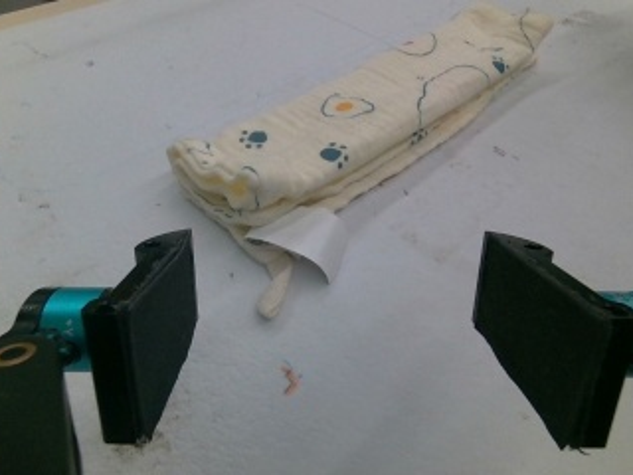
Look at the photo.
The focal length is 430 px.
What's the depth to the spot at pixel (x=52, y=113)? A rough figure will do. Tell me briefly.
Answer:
259 millimetres from the camera.
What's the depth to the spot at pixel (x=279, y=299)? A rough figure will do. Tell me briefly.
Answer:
176 millimetres from the camera.
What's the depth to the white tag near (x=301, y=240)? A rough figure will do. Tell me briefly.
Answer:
187 millimetres from the camera.
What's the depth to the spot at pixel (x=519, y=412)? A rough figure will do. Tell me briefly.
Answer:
160 millimetres from the camera.
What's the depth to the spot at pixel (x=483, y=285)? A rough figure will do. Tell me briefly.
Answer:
100 millimetres from the camera.
